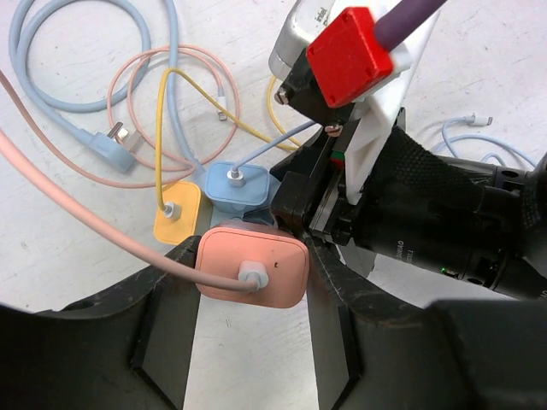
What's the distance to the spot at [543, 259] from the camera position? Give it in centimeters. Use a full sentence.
From the viewpoint of this photo, the spot at [543, 259] is 12.2 centimeters away.
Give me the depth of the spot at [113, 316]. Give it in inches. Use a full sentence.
In camera coordinates, the spot at [113, 316] has a depth of 2.6 inches.
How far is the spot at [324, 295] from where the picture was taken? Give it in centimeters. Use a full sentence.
From where the picture was taken, the spot at [324, 295] is about 9.2 centimeters away.
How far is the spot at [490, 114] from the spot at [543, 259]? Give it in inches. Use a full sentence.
In the real scene, the spot at [490, 114] and the spot at [543, 259] are separated by 9.1 inches, point to point.
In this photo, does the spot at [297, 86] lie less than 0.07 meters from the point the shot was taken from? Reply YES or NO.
NO
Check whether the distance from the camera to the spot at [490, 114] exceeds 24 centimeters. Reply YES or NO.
YES
